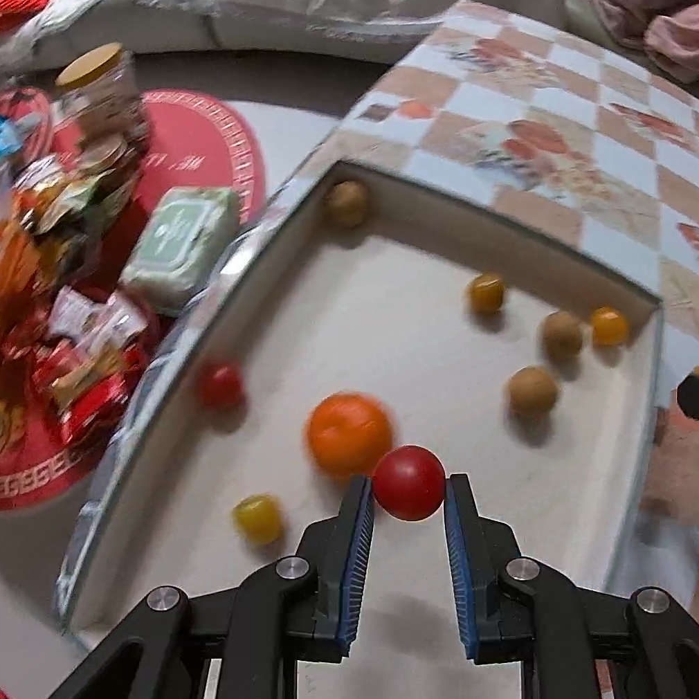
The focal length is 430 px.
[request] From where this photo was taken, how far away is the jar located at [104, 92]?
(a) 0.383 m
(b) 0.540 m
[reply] (a)
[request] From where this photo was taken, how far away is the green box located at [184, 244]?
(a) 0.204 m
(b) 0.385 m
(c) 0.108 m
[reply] (b)
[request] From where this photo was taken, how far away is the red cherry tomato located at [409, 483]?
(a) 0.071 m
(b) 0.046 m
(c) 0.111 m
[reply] (c)
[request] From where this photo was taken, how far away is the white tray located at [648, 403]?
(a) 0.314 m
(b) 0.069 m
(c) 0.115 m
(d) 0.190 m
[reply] (d)
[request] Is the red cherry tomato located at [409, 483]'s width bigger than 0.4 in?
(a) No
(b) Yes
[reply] (b)
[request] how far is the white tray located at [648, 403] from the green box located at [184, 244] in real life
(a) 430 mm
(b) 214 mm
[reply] (a)
